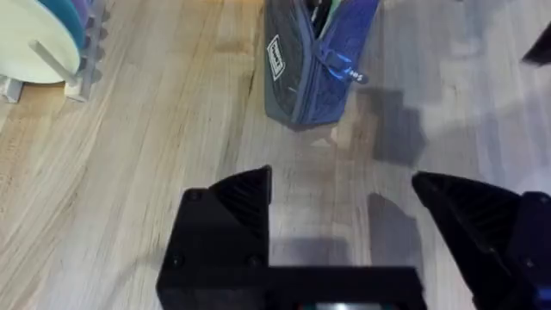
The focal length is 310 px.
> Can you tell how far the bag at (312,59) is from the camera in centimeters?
Depth: 23.8cm.
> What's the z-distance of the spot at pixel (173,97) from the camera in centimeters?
Estimated at 31.4cm.
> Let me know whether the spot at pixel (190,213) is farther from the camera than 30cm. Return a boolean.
false
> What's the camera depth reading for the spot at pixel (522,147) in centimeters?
30.5cm, roughly.
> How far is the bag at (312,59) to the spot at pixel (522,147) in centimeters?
Straight line: 23.2cm.
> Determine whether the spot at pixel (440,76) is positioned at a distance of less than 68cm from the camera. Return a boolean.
true
